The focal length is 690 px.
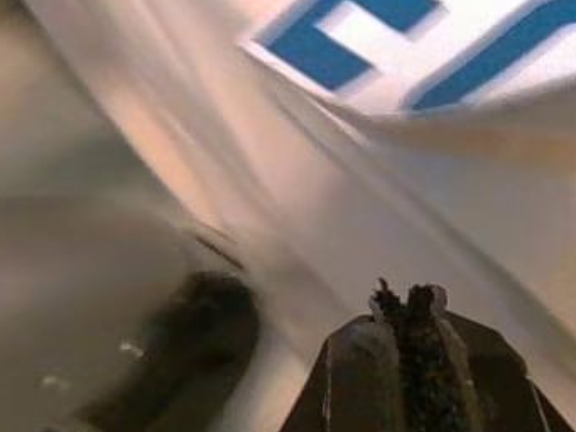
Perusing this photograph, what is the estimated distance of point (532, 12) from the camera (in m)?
0.12

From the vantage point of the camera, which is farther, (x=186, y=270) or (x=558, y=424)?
(x=186, y=270)

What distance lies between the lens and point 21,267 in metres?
0.22

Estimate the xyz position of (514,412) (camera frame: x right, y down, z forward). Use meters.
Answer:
(0.024, 0.021, 0.068)

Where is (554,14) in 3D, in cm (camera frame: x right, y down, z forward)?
(4.7, -3.5, 11.9)

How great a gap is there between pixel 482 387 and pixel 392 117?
67mm

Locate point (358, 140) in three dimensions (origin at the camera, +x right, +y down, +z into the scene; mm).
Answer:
(14, -15, 137)

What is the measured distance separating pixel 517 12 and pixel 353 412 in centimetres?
8.5

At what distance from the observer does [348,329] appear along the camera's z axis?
0.09 m

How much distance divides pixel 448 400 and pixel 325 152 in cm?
8.7

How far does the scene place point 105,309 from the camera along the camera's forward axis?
0.784 feet

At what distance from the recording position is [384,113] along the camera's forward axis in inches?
5.08

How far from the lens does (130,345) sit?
0.25 metres

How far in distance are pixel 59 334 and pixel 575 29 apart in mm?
176

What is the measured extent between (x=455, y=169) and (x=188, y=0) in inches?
3.58

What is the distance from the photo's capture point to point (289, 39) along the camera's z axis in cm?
14.8

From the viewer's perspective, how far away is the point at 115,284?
24.7cm

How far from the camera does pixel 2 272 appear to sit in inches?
8.52
